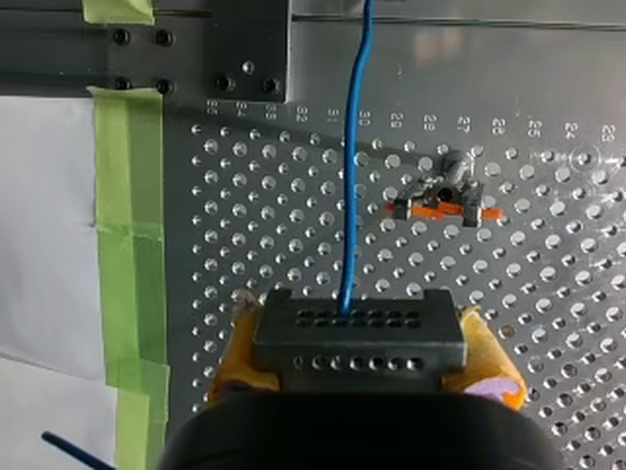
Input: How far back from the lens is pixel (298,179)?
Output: roughly 381 millimeters
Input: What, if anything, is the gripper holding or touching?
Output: A blue cable
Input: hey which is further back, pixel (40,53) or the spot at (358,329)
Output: pixel (40,53)
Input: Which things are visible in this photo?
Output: A blue cable, a perforated metal board, green tape, white sheets, a dark metal plate with screws, a small grey and orange object, and parts of the gripper are visible.
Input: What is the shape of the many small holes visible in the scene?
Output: The holes are round.
